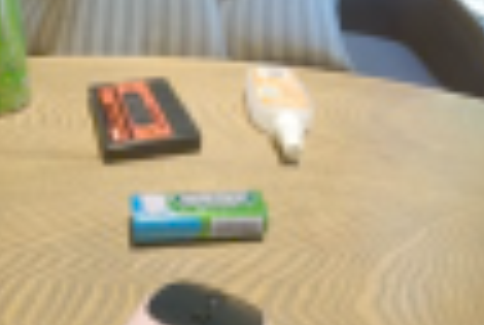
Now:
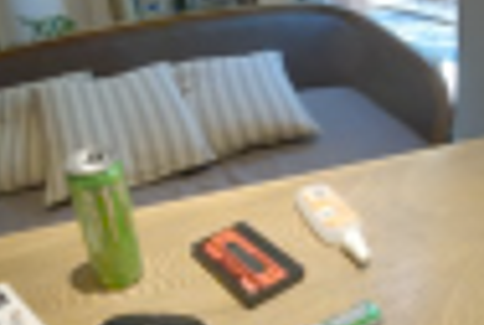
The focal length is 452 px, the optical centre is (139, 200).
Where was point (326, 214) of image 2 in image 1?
[268, 91]
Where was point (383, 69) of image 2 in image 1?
[442, 34]
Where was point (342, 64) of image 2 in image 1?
[401, 20]
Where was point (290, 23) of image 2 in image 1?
out of view
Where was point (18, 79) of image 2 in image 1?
out of view
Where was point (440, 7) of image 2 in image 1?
out of view
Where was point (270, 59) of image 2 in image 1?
out of view
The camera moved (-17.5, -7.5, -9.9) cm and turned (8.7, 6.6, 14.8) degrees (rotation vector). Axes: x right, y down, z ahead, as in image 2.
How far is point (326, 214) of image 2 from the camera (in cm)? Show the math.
Same point in image 1: (268, 91)
Lens distortion: too large to triangulate
Depth ≈ 51.6 cm
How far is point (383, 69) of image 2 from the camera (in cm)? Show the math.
Same point in image 1: (442, 34)
Lens distortion: too large to triangulate
Depth ≈ 123.8 cm
